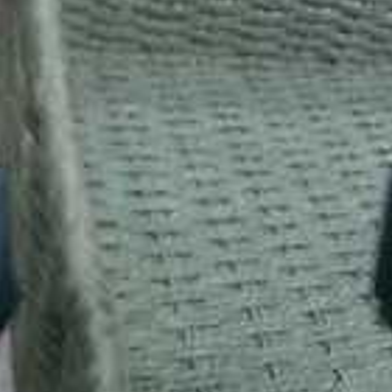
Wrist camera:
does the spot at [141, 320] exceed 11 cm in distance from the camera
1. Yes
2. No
1. Yes
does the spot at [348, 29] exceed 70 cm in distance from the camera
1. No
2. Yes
1. No
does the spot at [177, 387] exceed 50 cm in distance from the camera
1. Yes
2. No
2. No
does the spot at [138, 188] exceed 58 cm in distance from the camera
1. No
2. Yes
1. No
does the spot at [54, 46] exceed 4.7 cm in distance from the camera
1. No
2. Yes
2. Yes
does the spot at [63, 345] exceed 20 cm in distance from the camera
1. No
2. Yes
1. No
